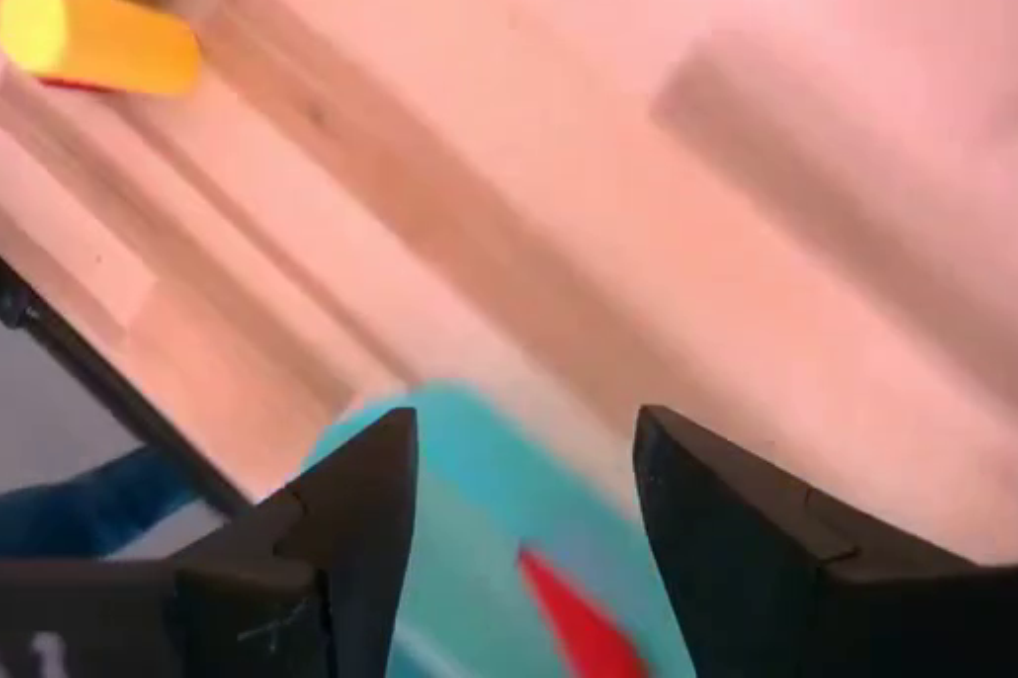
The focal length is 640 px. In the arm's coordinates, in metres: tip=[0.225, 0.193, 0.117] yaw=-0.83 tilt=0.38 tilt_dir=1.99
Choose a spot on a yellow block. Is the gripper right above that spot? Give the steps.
Yellow block: pixel (87, 38)
Spot straight below the gripper: (623, 301)
Offset right in the picture ≈ -0.162 m
Offset up in the picture ≈ 0.086 m
Picture right, in the arm's axes = (cos(yaw), sin(yaw)) = (cos(-0.83), sin(-0.83)) = (0.675, -0.738)
Picture up, in the arm's axes = (-sin(yaw), cos(yaw)) = (0.738, 0.675)
Move = offset right × picture right + offset up × picture up = -0.162 × (0.675, -0.738) + 0.086 × (0.738, 0.675) = (-0.046, 0.178) m
New position = tip + move = (0.225, 0.193) + (-0.046, 0.178) = (0.179, 0.371) m
Distance to move = √((-0.046)² + 0.178²) = 0.184 m
Lined up (within 0.02 m)? 0.184 ≥ 0.02, so no
